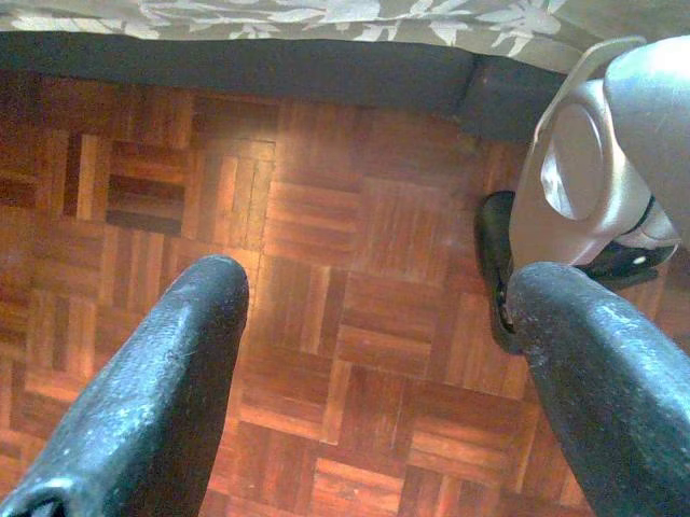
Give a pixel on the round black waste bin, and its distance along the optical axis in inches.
There isn't a round black waste bin in this view.
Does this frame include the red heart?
nope
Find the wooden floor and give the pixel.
column 325, row 215
